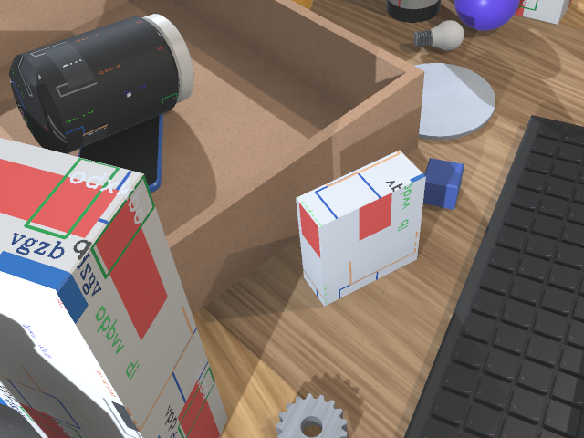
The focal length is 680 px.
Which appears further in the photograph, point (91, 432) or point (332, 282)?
point (332, 282)

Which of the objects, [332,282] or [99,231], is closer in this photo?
[99,231]

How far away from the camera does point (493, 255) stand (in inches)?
17.81

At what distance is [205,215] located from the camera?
416 mm

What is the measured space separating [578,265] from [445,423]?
0.472 feet

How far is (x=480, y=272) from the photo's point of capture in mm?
448

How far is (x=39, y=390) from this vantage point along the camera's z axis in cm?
31.0

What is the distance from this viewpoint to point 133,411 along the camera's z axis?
11.27 inches

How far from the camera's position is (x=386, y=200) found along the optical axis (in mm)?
408

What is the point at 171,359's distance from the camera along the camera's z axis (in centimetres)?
30.9

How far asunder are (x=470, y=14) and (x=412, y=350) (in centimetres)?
33.4

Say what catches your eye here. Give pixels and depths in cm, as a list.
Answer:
- coaster (453, 101): 57.4 cm
- bulb (441, 36): 60.9 cm
- keyboard (552, 299): 42.7 cm
- jar (101, 81): 49.7 cm

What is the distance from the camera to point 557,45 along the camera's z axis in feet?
2.029

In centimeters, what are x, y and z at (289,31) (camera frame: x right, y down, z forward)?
(-0.2, -16.0, 57.7)

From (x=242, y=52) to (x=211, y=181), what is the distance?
170mm

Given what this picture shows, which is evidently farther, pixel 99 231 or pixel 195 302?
pixel 195 302

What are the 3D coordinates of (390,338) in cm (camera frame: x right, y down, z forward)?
(6.3, 7.7, 43.6)

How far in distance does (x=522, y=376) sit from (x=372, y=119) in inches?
7.71
